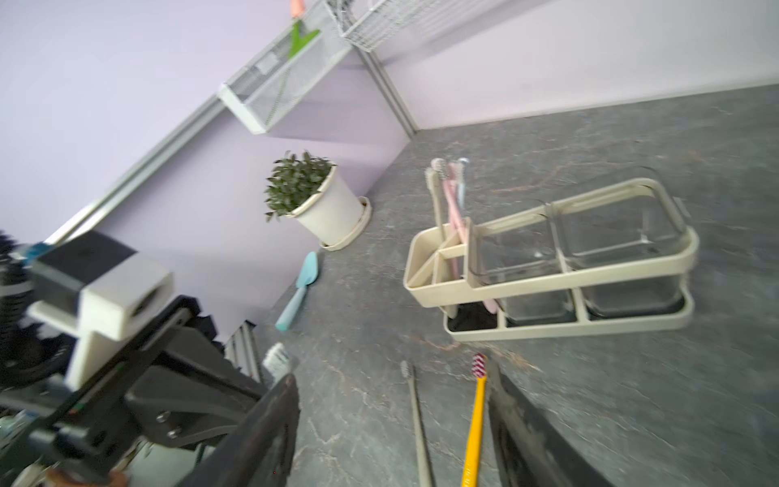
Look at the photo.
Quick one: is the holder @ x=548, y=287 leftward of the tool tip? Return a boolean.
false
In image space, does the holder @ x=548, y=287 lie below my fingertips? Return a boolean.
False.
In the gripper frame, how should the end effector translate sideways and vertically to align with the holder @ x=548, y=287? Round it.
Go 13 cm right and 5 cm down.
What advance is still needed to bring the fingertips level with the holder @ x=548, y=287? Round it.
Close to 13 cm.
